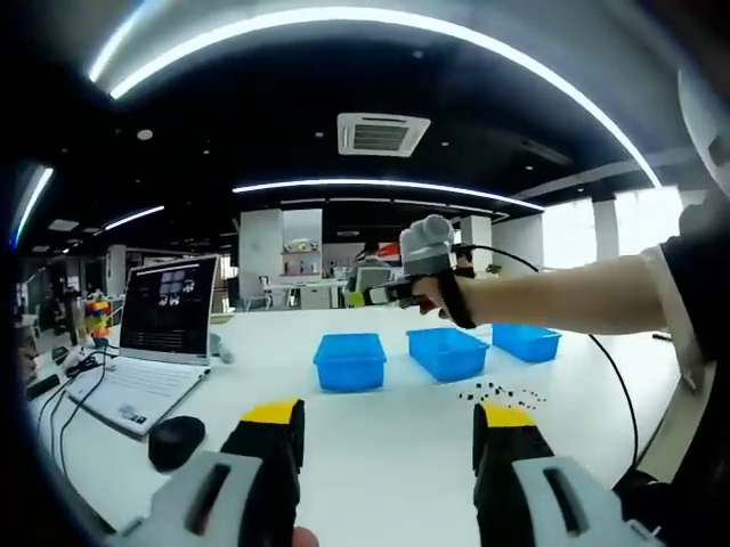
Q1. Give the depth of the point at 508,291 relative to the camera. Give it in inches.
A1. About 9.8 in

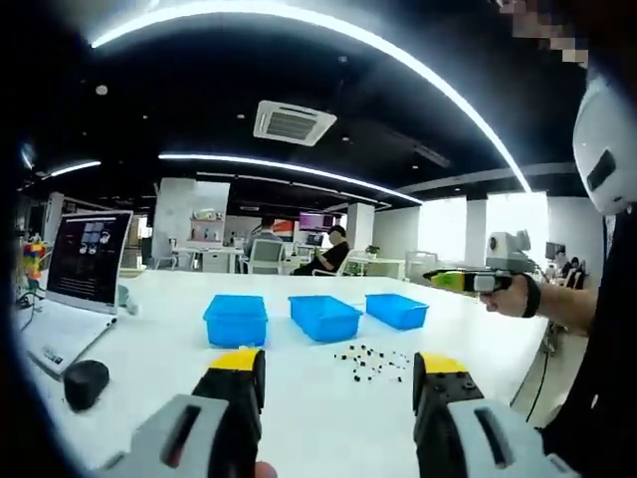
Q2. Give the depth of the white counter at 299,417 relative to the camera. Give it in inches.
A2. About 7.2 in

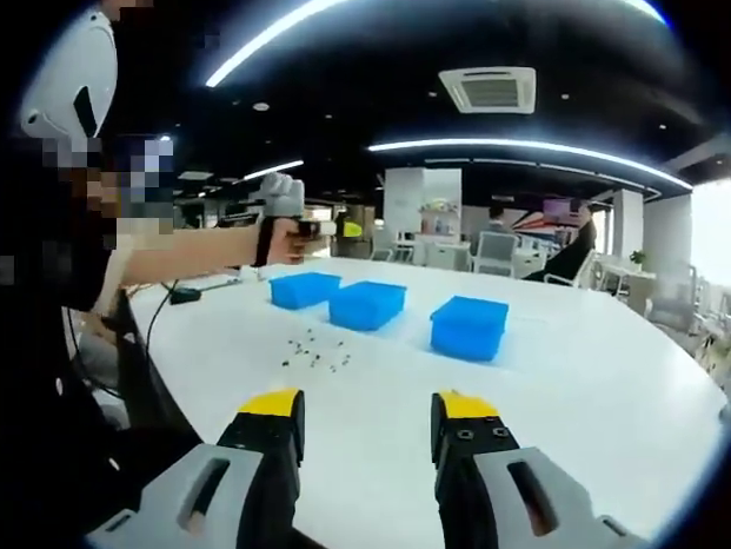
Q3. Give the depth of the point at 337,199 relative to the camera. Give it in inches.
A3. About 184.6 in

